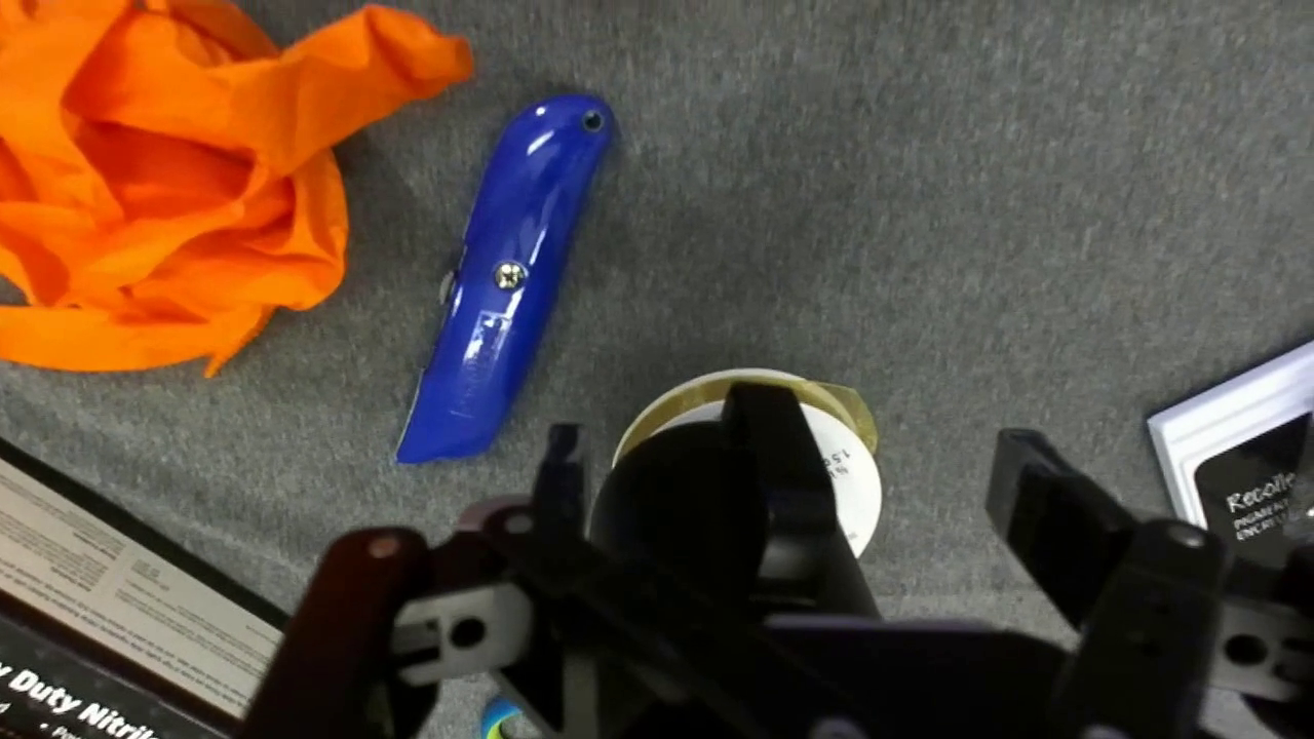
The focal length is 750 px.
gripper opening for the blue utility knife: 3.2 cm
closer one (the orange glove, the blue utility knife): the orange glove
